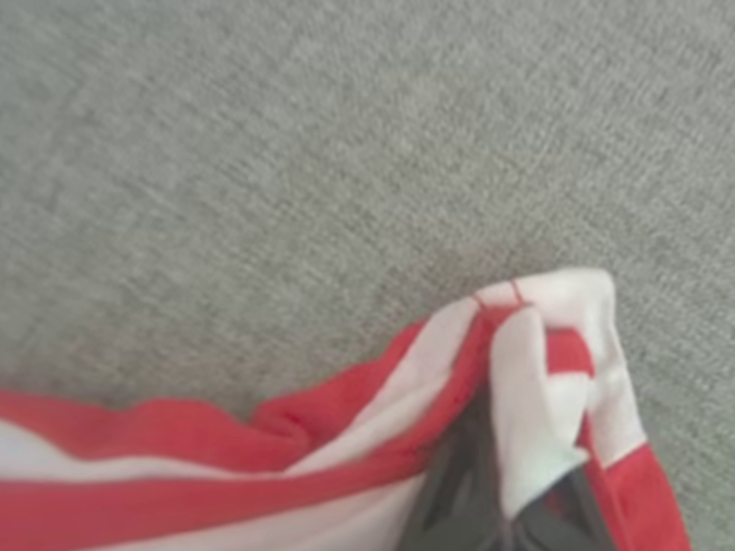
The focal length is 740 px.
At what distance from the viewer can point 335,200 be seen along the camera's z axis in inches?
4.16

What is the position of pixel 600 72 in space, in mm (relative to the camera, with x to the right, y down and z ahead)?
(35, -31, 112)

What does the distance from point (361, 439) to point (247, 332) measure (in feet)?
0.068

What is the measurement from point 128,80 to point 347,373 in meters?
0.049

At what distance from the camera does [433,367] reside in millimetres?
98

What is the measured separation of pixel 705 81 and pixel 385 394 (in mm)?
69

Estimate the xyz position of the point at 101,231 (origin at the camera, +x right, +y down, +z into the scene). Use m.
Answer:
(-0.034, -0.005, 0.103)

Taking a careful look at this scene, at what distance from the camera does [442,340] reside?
0.099 m

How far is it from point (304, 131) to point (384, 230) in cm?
1.7

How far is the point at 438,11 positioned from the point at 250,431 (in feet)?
0.214

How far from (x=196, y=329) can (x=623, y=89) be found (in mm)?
71

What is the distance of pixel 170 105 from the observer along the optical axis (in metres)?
0.107

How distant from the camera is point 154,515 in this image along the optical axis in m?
0.093

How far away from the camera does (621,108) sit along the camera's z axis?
0.363ft

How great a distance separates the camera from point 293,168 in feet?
0.348

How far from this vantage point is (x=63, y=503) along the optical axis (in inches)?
3.69

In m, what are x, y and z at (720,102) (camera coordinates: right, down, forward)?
(0.055, -0.027, 0.112)

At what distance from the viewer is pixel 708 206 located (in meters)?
0.109
